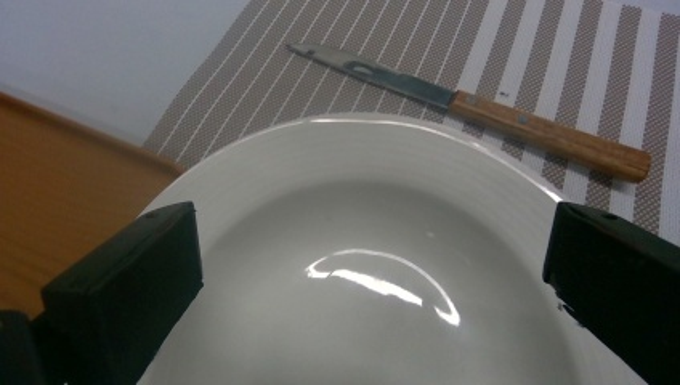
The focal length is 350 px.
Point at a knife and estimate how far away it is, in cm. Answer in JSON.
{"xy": [613, 158], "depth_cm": 16.7}
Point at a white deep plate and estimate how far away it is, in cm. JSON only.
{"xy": [374, 220], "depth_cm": 15.7}
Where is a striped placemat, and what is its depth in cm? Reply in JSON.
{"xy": [573, 60], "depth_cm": 20.6}
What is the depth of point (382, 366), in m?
0.14
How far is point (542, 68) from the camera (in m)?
0.20
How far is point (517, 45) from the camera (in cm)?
21.2
